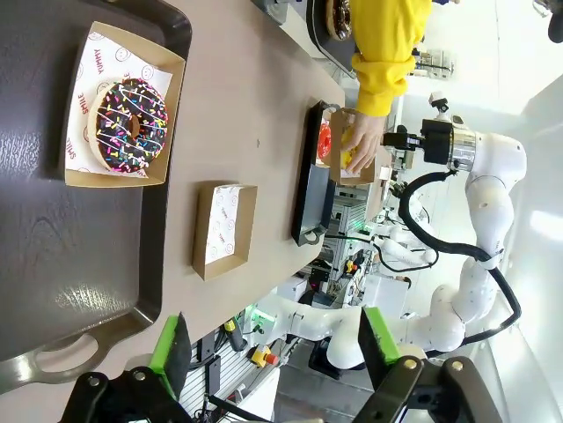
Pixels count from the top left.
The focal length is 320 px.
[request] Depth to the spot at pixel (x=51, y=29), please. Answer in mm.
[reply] 194
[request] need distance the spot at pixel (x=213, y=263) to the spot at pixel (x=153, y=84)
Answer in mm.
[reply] 308
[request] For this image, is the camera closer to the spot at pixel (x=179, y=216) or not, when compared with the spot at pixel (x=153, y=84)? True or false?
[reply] false
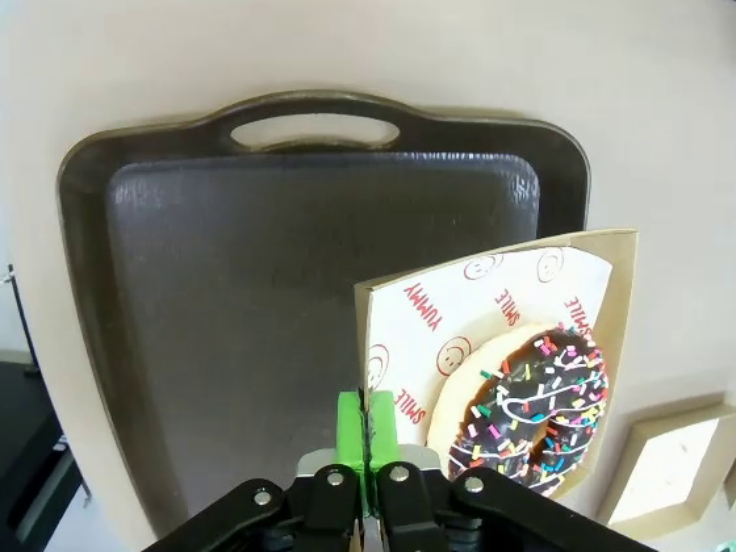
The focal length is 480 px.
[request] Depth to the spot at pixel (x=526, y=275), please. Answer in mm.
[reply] 164
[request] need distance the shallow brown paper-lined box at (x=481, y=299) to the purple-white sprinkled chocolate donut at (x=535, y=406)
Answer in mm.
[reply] 46
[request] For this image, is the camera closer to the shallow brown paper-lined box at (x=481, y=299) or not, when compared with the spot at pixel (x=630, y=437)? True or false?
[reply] true
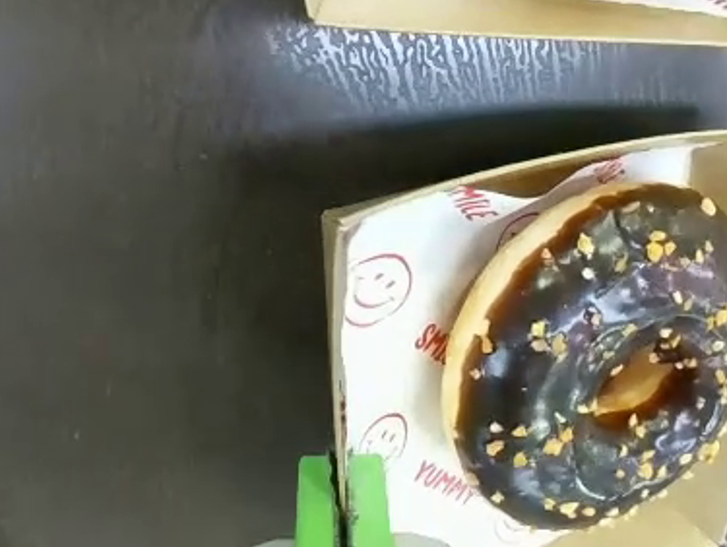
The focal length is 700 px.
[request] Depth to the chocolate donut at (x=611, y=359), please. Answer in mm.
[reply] 147
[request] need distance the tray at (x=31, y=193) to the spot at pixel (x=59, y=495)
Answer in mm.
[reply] 95
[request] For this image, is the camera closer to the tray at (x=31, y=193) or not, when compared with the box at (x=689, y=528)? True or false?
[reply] true
